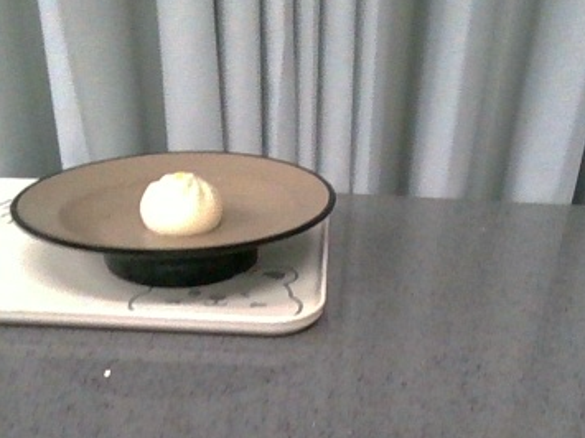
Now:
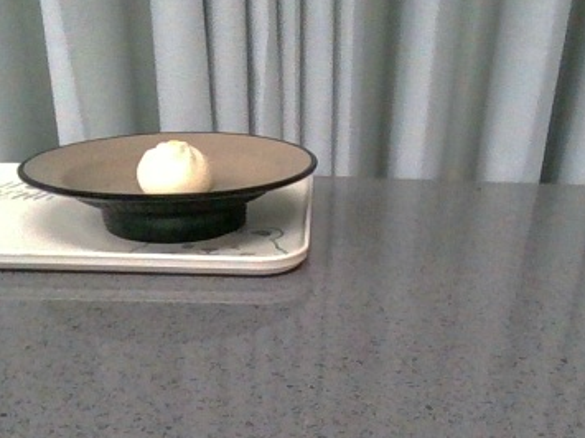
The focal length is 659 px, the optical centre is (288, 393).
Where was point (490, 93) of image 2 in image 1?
[522, 104]
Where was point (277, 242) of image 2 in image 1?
[291, 289]
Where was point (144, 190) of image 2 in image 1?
[148, 229]
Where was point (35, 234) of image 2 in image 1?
[34, 274]
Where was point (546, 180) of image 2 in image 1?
[579, 199]
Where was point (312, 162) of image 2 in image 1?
[330, 198]
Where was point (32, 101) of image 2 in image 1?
[31, 106]
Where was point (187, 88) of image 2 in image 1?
[195, 97]
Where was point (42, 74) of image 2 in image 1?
[41, 79]
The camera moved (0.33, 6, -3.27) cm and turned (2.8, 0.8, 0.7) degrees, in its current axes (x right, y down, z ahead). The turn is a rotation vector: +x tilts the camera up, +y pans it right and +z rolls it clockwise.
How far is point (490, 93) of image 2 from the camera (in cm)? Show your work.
Match in image 1: (522, 104)
Lens distortion: small
Without the rotation = (522, 104) rotated by (-2.8, -0.8, -0.7) degrees = (504, 140)
Shift in y = 140 − 93 = 47 px
Pixels from centre = 140 − 393 = -253 px
Depth = (focal length × move down − pixels from centre × move ahead) ÷ shift = (659 × 6 − (-253) × (-3.27)) ÷ 47 = (3954 − 827.31) ÷ 47 = 3126.69 ÷ 47 = 66.5 cm
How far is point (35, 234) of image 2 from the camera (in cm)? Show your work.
Match in image 1: (34, 274)
Lens distortion: small
Without the rotation = (34, 274) rotated by (-2.8, -0.8, -0.7) degrees = (24, 310)
Shift in y = 310 − 234 = 76 px
Pixels from centre = 310 − 393 = -83 px
Depth = (focal length × move down − pixels from centre × move ahead) ÷ shift = (659 × 6 − (-83) × (-3.27)) ÷ 76 = (3954 − 271.41) ÷ 76 = 3682.59 ÷ 76 = 48.5 cm
